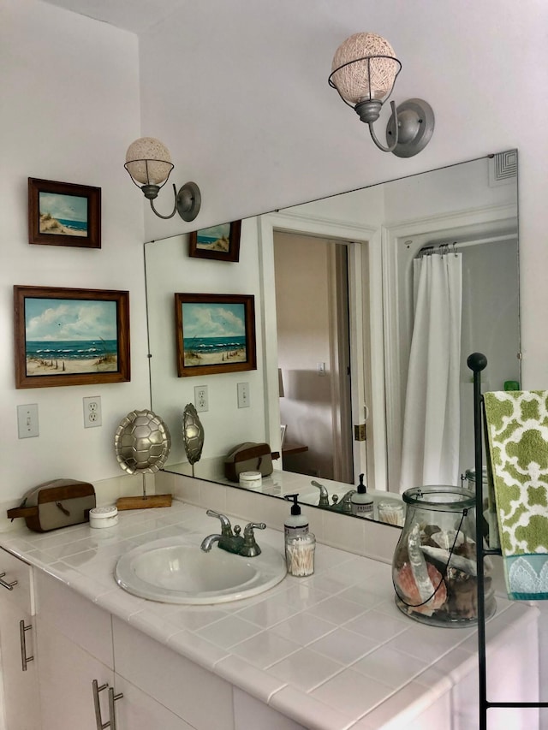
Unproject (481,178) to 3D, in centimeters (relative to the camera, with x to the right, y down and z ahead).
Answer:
(45, -41, 134)

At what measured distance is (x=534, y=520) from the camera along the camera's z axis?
1.02 metres

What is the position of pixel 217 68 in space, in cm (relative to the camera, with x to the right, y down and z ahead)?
(-18, -97, 200)

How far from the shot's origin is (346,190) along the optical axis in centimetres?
164

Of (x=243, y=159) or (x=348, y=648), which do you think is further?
(x=243, y=159)

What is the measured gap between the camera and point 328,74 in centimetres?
165

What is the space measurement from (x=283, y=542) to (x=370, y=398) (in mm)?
487

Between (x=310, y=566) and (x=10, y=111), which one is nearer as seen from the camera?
(x=310, y=566)

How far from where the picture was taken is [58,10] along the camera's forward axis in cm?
209

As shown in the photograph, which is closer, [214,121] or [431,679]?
[431,679]

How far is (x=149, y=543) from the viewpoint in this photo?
174 cm

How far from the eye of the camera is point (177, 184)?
7.17 feet

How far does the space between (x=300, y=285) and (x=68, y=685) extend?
122 cm

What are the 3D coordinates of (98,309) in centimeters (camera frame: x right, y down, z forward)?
(-62, -20, 217)

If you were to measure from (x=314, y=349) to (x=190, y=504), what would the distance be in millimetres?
813

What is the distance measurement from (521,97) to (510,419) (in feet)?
2.28

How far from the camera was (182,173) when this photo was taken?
216 cm

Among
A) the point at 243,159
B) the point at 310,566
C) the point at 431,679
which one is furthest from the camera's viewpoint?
the point at 243,159

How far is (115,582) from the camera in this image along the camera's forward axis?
1.50 m

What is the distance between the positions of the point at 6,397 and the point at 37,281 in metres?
0.39

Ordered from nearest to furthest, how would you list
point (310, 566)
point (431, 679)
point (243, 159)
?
1. point (431, 679)
2. point (310, 566)
3. point (243, 159)

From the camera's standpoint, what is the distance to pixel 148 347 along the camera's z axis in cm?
235

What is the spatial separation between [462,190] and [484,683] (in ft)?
3.23
